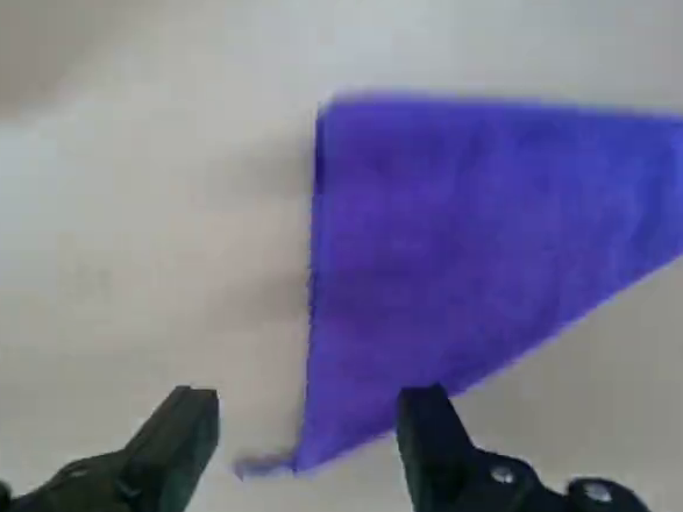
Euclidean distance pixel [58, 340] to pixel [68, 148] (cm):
14.4
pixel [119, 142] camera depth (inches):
10.6
